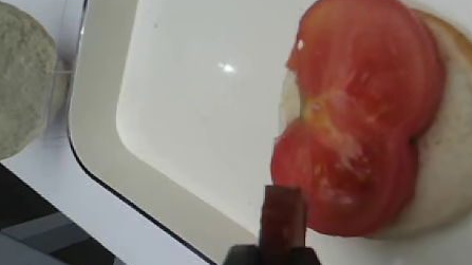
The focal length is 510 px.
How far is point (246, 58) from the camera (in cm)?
23.3
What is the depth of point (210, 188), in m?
0.257
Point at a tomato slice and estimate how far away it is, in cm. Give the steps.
Position in the image: (354, 182)
Opposite edges: (271, 170), (413, 193)
Size in the image = √((413 − 271)² + (193 − 170)²) = 144 px
Actual size ≈ 5.6 cm
Distance from the camera = focal length × actual size / size in the image = 510 × 5.6 / 144 = 19.8 cm
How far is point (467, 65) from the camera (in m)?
0.171
